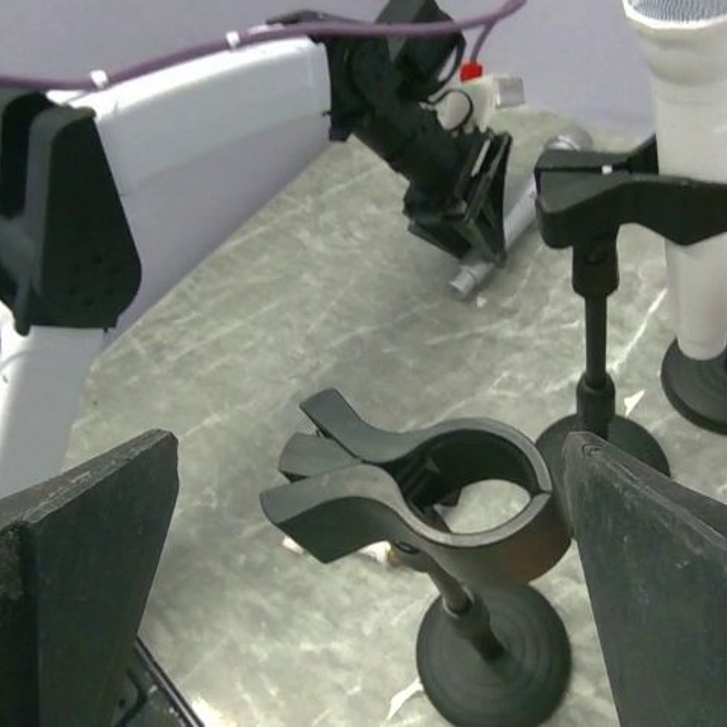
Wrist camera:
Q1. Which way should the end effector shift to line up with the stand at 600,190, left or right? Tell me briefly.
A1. Going by the photo, right.

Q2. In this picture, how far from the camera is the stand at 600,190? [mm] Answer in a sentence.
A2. The depth is 271 mm.

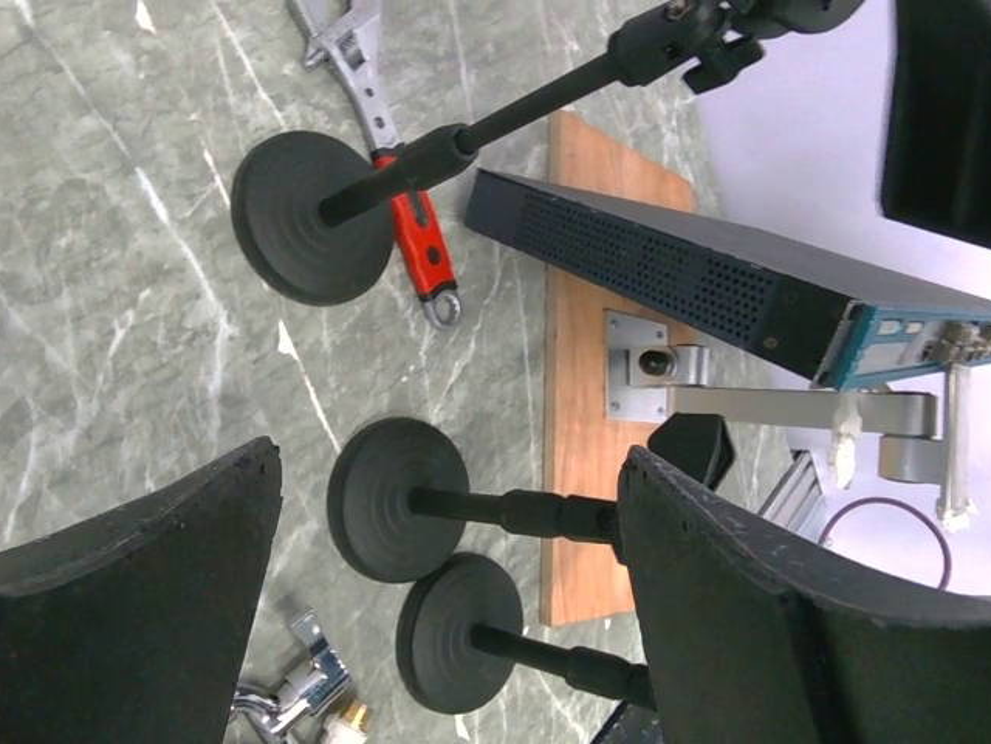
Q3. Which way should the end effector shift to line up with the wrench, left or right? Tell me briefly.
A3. Going by the photo, left.

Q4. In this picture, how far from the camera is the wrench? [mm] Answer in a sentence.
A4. The depth is 437 mm.

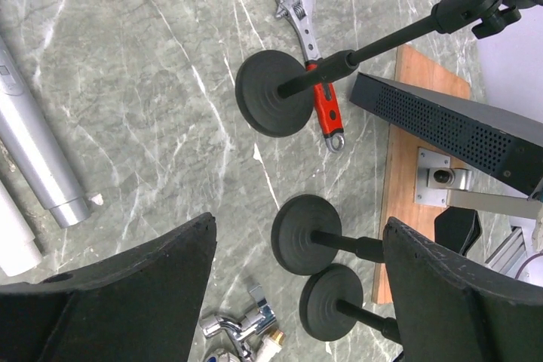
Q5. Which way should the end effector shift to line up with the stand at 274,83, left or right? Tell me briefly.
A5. Going by the photo, left.

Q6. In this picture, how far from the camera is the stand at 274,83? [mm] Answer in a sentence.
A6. The depth is 403 mm.

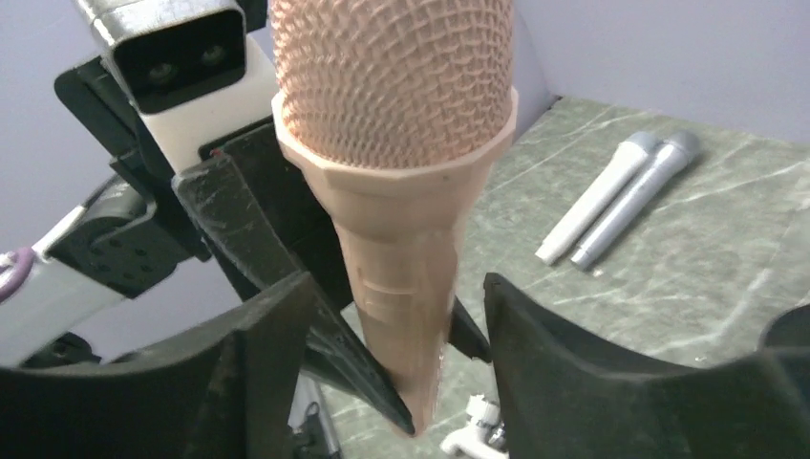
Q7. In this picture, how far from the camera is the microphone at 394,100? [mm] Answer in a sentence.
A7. The depth is 68 mm.

